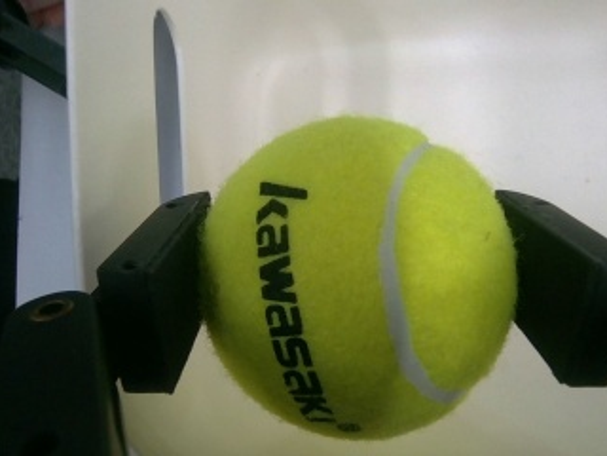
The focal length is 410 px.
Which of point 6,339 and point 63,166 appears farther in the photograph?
point 63,166

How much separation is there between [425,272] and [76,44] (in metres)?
0.09

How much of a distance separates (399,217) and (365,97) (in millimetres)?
175

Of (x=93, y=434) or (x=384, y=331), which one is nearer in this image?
(x=93, y=434)

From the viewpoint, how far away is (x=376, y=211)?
2.81 inches

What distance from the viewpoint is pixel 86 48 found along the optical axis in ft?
0.30

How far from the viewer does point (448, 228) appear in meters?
0.07

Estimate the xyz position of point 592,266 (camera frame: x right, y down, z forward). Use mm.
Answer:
(50, 7, 68)

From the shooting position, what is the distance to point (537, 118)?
0.22m

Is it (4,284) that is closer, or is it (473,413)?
(473,413)

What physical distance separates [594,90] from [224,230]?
239 millimetres

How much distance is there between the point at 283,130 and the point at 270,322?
6.81 inches

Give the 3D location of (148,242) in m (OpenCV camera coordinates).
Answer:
(-0.029, 0.003, 0.080)

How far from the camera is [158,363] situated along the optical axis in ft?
0.25

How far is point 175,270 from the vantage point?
8.0cm

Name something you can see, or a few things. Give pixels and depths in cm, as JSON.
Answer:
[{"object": "yellow-green tennis ball", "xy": [357, 276], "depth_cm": 7.0}]

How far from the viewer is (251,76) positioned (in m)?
0.23

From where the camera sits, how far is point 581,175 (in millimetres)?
219
